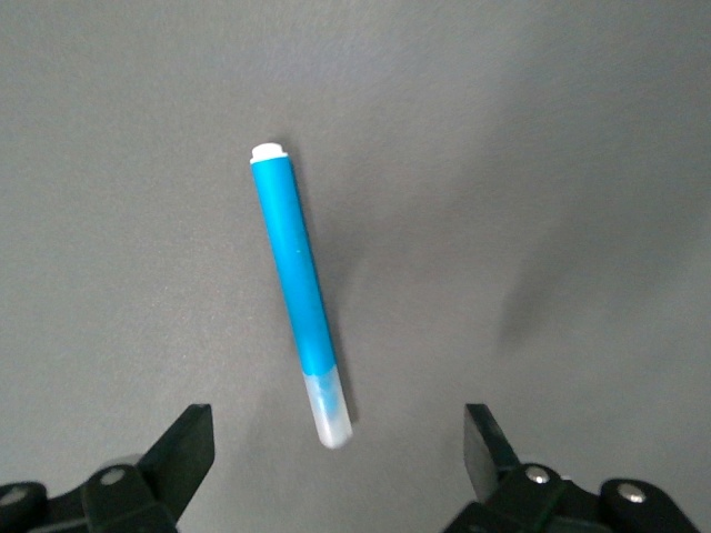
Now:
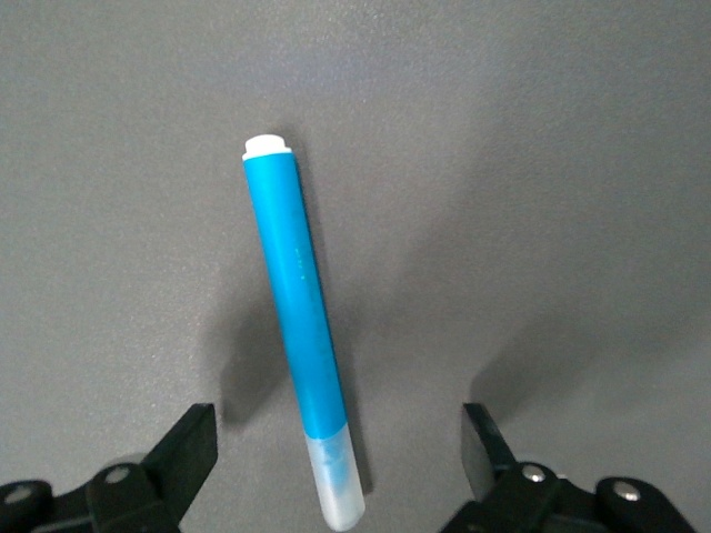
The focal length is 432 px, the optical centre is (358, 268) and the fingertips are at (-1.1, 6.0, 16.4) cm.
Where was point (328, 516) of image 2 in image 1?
[323, 438]
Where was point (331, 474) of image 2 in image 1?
[324, 403]
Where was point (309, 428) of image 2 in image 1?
[306, 366]
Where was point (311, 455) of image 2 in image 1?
[308, 388]
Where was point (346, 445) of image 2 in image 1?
[335, 382]
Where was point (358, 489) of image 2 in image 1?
[346, 416]
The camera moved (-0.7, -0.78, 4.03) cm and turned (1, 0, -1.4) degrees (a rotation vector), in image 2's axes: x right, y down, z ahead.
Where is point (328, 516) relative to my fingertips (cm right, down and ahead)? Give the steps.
Match in image 1: (323, 438)
Lens distortion: small
Without the rotation = (323, 438) rotated by (-1, 0, 1.4) degrees = (318, 446)
Parallax in y = 446 - 516 = -70 px
Pixels from centre = 446 - 268 = 178 px
Depth = (focal length * move down - pixels from centre * move ahead) / parallax = (432 * (-0.78) - 178 * 4.03) / (-70) = (-336.96 - 717.34) / (-70) = -1054.3 / (-70) = 15.1 cm
Right of the camera = (x - centre x) * depth / focal length = (328 - 358) * 15.1 / 432 = -1.0 cm
Down from the camera = (y - centre y) * depth / focal length = (516 - 268) * 15.1 / 432 = 8.7 cm
From the fingertips = (right, down, depth) - fingertips = (-1.0, 8.7, 15.1) - (-1.1, 6.0, 16.4) = (0.1, 2.7, -1.3) cm
Is that point where the fingertips would close? no
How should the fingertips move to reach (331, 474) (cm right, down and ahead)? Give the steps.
Match in image 1: (324, 403)
Lens distortion: small
Without the rotation = (324, 403) rotated by (-1, 0, 1.4) degrees = (320, 410)
Parallax in y = 410 - 474 = -64 px
Pixels from centre = 410 - 268 = 142 px
Depth = (focal length * move down - pixels from centre * move ahead) / parallax = (432 * (-0.78) - 142 * 4.03) / (-64) = (-336.96 - 572.26) / (-64) = -909.22 / (-64) = 14.2 cm
Right of the camera = (x - centre x) * depth / focal length = (331 - 358) * 14.2 / 432 = -0.9 cm
Down from the camera = (y - centre y) * depth / focal length = (474 - 268) * 14.2 / 432 = 6.8 cm
From the fingertips = (right, down, depth) - fingertips = (-0.9, 6.8, 14.2) - (-1.1, 6.0, 16.4) = (0.2, 0.8, -2.2) cm
Is that point where the fingertips would close? yes
